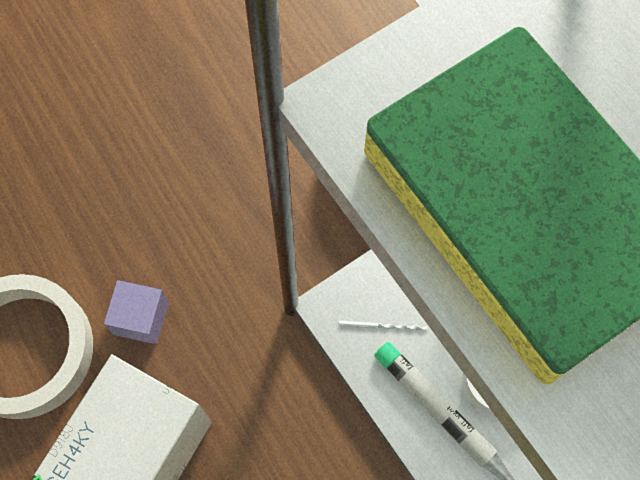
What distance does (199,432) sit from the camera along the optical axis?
24.07 inches

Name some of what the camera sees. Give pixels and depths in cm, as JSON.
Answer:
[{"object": "marker", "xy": [441, 410], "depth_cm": 60.8}]

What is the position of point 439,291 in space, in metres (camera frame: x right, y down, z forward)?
(0.043, 0.019, 0.334)

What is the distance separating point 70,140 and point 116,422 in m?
0.248

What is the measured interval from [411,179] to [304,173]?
1.248ft

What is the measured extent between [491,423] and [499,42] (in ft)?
1.135

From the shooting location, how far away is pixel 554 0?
14.76 inches

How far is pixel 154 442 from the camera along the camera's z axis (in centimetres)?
55.5

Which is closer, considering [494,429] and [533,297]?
[533,297]

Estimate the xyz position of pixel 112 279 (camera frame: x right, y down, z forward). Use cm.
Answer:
(-15.1, 2.9, 67.0)

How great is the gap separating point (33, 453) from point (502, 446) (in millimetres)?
318

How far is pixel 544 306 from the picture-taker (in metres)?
0.306

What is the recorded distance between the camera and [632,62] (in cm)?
36.6

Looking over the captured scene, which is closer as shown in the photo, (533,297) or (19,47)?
(533,297)

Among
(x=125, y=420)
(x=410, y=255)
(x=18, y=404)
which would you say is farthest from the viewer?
(x=18, y=404)

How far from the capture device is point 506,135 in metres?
0.327

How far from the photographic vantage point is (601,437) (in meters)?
0.318

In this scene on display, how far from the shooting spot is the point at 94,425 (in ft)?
1.831
